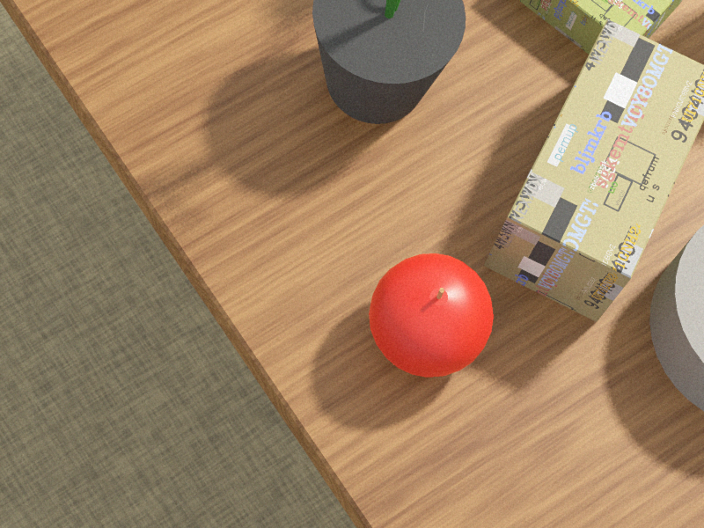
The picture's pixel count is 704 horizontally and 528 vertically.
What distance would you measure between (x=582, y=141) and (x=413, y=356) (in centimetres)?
14.3

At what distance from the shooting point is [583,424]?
781mm

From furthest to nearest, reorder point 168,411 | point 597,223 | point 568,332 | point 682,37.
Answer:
1. point 168,411
2. point 682,37
3. point 568,332
4. point 597,223

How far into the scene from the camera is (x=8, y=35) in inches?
61.09

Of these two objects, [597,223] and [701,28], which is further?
[701,28]

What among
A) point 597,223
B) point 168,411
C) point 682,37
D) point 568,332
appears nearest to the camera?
point 597,223

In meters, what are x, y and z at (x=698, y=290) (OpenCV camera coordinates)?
(0.181, 0.014, 0.762)

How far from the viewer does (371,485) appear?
76.0 cm

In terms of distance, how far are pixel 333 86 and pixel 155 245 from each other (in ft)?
2.31

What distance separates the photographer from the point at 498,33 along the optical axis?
860 millimetres

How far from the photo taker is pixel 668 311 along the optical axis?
0.77 m

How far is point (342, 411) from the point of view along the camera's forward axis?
0.77 metres

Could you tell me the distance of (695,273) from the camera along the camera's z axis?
0.77 meters

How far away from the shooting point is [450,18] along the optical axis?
77.6cm

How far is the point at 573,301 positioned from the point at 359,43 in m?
0.18

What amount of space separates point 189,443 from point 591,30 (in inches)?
28.29

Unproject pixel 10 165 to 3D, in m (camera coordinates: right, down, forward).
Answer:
(-0.352, -0.102, 1.501)

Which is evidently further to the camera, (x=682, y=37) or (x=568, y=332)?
(x=682, y=37)

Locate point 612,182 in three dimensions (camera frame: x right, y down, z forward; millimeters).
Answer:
(134, -42, 752)

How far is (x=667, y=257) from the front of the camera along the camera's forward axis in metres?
0.82

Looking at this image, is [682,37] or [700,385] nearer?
[700,385]

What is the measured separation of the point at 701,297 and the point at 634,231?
0.179 ft

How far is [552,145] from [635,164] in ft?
0.15
